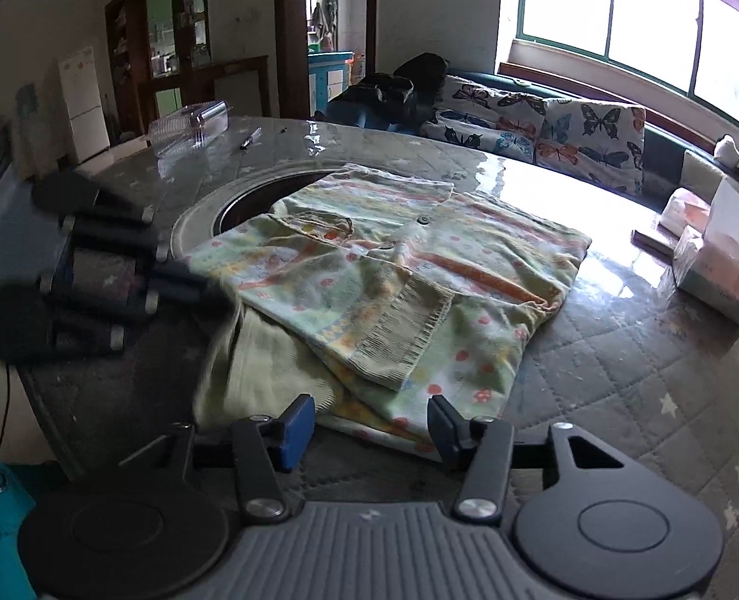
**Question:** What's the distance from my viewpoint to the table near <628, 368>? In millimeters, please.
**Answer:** 226

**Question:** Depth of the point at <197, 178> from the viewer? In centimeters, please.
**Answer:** 49.0

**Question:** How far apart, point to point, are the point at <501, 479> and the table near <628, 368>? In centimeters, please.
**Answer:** 24.1

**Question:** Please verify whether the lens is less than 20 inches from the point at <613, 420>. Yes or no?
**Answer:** Yes.

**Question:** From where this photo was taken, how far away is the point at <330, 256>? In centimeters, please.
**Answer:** 28.9

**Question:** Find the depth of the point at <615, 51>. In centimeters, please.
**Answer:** 166.9

